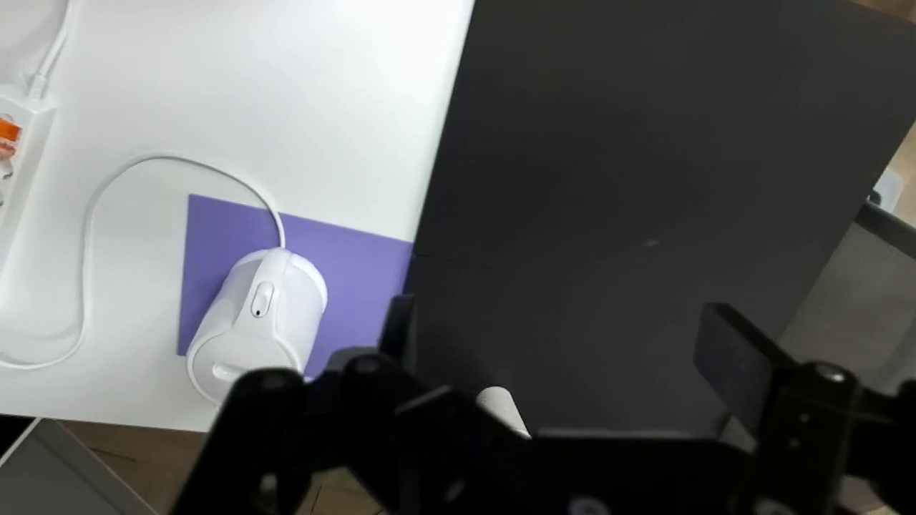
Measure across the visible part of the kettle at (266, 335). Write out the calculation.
Real size ≈ 12.8 cm
Endpoints: (210, 307), (309, 356)
Apparent size = sqrt((309 - 210)^2 + (356 - 307)^2) = 110 px
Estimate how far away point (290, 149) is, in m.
0.648
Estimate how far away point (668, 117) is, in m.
0.670
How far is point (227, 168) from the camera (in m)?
0.652
